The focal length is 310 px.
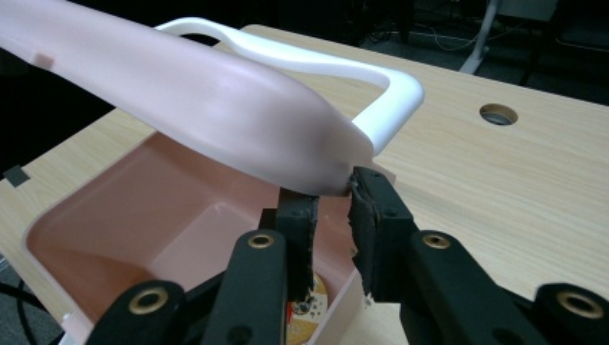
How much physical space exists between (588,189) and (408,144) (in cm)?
20.1

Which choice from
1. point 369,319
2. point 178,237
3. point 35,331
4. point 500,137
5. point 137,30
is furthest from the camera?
point 35,331

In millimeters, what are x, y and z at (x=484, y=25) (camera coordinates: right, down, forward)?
(852, -693, 1462)

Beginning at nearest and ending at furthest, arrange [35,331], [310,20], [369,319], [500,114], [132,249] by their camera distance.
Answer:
[369,319] < [132,249] < [500,114] < [35,331] < [310,20]

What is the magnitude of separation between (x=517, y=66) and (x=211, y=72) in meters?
1.929

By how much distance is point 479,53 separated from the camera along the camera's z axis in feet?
5.136

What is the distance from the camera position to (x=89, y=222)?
0.848ft

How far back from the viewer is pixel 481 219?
1.105 ft

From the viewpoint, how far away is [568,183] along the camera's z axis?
0.357m

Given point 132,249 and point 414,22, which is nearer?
point 132,249

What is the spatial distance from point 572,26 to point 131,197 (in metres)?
1.319

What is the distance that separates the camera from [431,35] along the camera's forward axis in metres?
1.848

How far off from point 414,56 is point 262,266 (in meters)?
1.885

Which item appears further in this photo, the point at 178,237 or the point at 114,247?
the point at 178,237

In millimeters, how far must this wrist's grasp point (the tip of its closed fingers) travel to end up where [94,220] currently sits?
240

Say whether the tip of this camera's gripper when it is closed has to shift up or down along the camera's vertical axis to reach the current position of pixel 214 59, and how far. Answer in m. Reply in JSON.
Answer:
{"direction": "up", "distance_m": 0.033}

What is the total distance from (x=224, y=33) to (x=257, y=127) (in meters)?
0.178

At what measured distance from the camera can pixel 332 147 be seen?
0.086m

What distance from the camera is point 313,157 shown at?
0.266ft

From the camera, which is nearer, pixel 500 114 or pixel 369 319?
pixel 369 319

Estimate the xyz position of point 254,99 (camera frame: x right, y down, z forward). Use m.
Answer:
(-0.011, -0.016, 0.071)

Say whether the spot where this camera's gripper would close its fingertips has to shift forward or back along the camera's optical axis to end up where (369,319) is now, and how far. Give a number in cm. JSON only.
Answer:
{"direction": "forward", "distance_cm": 16.8}

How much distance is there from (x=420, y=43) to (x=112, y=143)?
1779mm

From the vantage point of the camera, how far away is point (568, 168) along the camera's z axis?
0.371 meters

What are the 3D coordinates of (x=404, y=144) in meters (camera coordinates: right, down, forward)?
(0.135, -0.037, 0.421)

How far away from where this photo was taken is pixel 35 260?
0.208 m

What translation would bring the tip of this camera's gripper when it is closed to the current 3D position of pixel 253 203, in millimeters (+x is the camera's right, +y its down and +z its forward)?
(-65, 28, 235)
